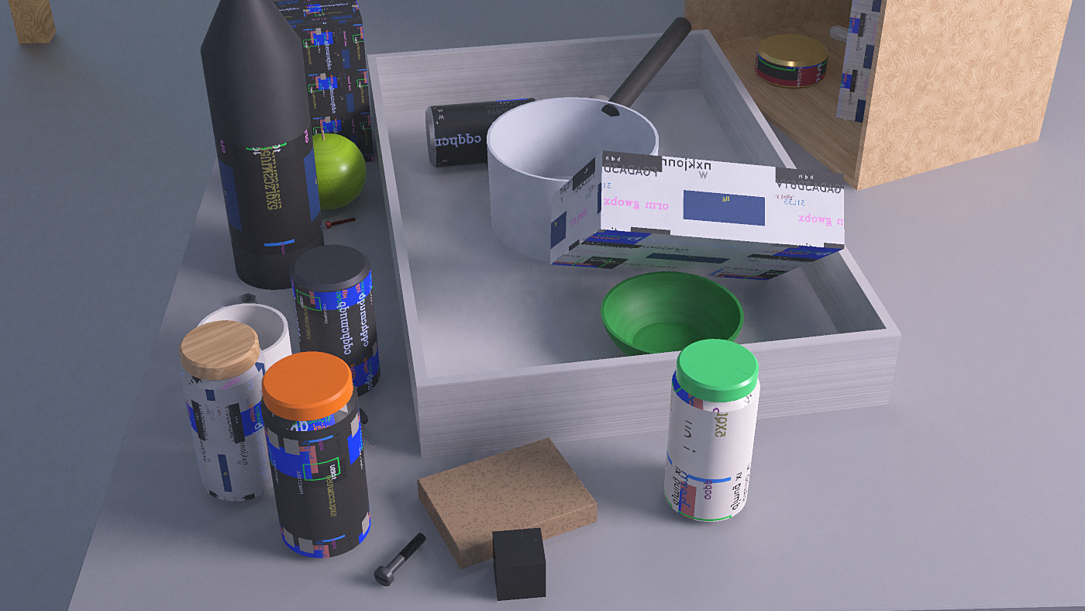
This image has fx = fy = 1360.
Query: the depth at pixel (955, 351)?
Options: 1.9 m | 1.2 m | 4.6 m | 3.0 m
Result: 1.2 m
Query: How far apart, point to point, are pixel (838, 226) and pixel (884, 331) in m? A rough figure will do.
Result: 0.1 m.
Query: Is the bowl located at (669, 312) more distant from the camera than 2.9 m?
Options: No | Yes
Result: No
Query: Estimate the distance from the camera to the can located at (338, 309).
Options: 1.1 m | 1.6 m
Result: 1.1 m
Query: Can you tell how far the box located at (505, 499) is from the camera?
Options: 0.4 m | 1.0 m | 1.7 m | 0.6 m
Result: 1.0 m
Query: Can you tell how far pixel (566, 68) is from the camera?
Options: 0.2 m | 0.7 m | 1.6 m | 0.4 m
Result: 1.6 m
